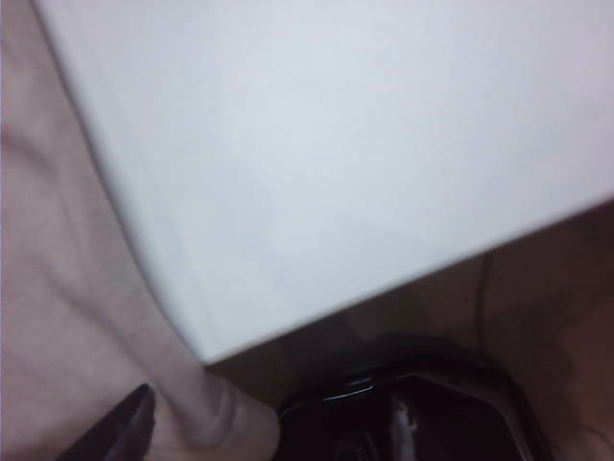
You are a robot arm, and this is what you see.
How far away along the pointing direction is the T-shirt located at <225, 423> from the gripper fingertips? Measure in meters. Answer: The fingertips would draw even with the T-shirt located at <225, 423> after a forward move of 0.009m.
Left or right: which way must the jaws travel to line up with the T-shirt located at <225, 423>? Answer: To bring the tool in line with the T-shirt located at <225, 423>, nudge it left.
